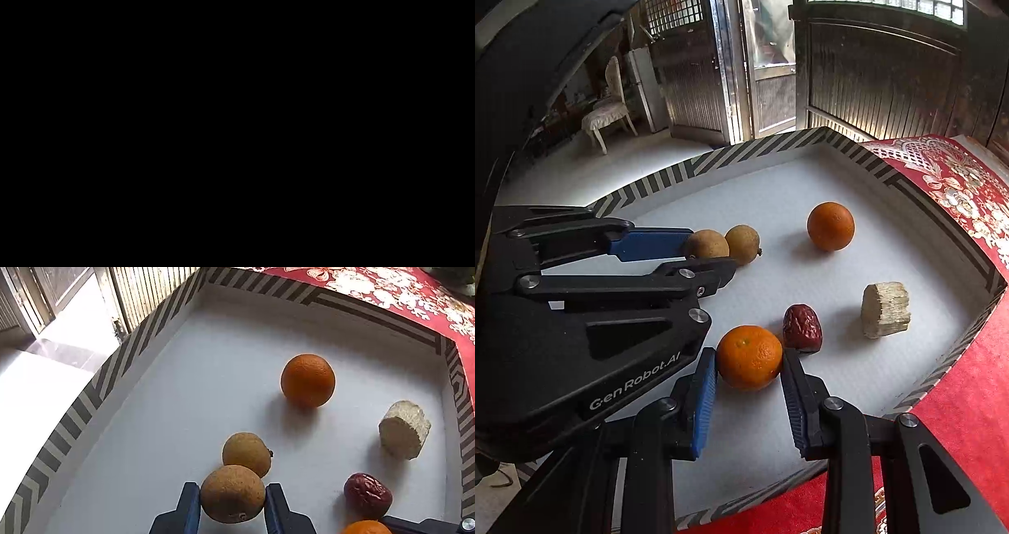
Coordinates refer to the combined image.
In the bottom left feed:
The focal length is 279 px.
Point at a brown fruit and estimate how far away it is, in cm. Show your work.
Location: (232, 500)
Endpoints: (200, 494), (264, 494)
Size in the image = 264 - 200 = 64 px
Physical size: about 2.7 cm
Distance = focal length * physical size / size in the image = 279 * 2.7 / 64 = 11.8 cm
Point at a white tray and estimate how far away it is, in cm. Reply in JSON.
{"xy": [125, 366], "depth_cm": 16.4}
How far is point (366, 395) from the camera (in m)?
0.18
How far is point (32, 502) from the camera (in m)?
0.11
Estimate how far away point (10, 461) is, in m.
0.97
